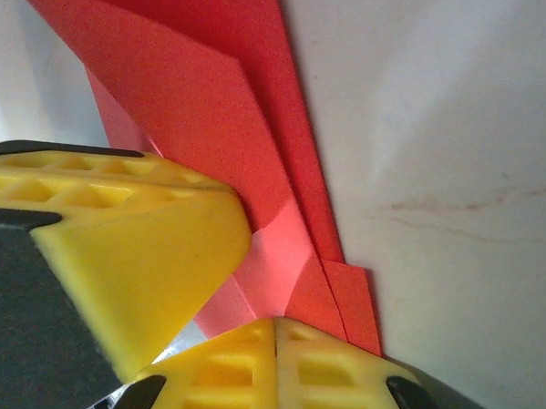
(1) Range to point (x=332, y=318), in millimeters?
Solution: 77 mm
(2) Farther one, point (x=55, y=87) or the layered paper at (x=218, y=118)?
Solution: point (x=55, y=87)
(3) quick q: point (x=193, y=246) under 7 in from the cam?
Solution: yes
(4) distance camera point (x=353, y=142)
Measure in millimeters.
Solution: 62 mm
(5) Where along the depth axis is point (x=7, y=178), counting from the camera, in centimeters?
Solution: 7.4 cm
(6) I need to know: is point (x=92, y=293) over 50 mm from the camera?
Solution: yes
